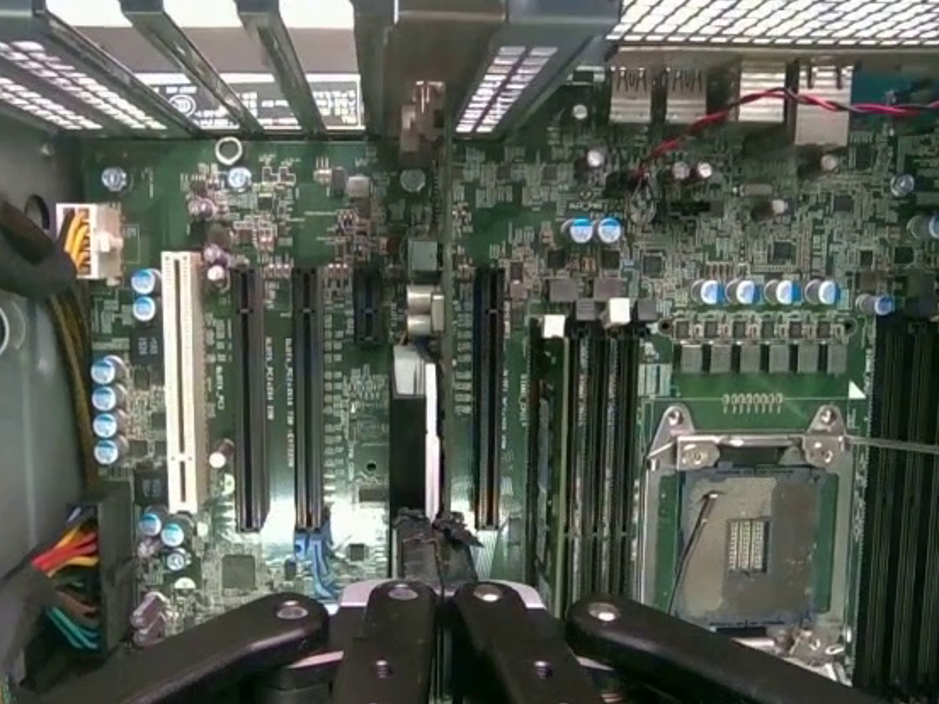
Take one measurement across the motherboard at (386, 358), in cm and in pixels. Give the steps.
True span ≈ 27.3 cm
Opposite edges: (93, 354), (871, 366)
Apparent span = √((871 − 93)² + (366 − 354)²) = 778 px
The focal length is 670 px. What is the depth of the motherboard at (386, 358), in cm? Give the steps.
Depth = focal length × true span / apparent span = 670 × 27.3 / 778 = 23.5 cm
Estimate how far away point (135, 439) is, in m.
0.230
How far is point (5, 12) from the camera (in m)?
0.115
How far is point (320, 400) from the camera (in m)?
0.231
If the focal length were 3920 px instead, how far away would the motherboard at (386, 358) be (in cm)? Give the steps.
Depth = focal length × true span / apparent span = 3920 × 27.3 / 778 = 137.6 cm
